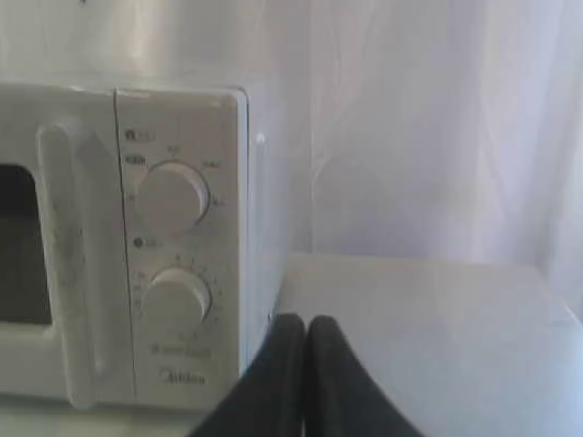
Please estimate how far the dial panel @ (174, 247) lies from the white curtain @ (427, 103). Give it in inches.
17.0 in

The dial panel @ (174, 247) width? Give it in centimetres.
7.6 cm

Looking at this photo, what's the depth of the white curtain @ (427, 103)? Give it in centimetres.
67.5 cm

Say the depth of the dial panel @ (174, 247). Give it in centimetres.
35.1 cm

